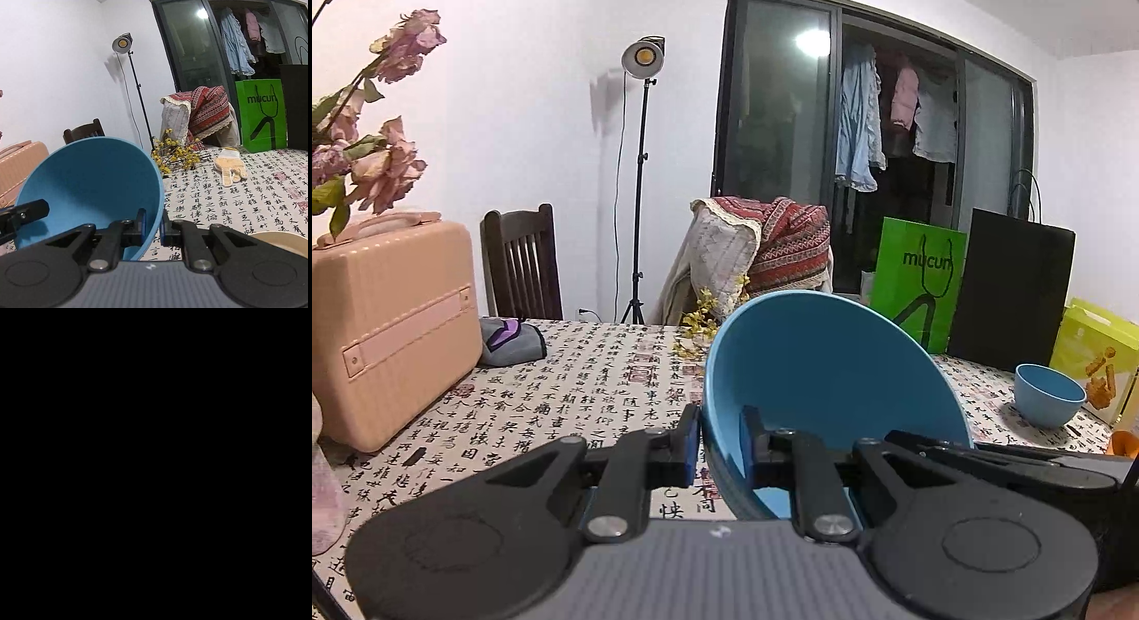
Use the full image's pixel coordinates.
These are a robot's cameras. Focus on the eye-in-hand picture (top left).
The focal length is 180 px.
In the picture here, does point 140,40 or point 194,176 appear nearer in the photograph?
point 194,176

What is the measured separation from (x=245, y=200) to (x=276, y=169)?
0.20 m

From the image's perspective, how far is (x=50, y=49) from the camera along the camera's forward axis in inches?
34.64

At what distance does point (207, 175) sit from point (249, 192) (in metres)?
0.16

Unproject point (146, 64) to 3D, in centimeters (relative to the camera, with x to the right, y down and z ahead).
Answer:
(-7.8, -101.2, 180.7)

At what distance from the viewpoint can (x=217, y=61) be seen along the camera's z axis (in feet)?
6.05

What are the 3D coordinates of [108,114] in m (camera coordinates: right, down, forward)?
(-0.423, -0.382, 1.602)

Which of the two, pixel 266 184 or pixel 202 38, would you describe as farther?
pixel 202 38

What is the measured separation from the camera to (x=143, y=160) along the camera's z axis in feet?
0.50

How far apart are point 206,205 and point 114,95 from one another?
165.8 centimetres

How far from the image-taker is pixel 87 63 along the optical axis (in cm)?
131.9

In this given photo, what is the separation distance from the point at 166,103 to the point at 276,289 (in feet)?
4.21

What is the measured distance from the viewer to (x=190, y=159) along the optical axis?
1.948 feet

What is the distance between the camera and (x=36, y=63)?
0.76 m

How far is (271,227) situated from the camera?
0.847 ft

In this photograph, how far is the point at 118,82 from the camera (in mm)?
1901

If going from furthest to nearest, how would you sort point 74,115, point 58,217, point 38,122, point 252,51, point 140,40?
point 252,51 > point 140,40 > point 74,115 > point 38,122 > point 58,217
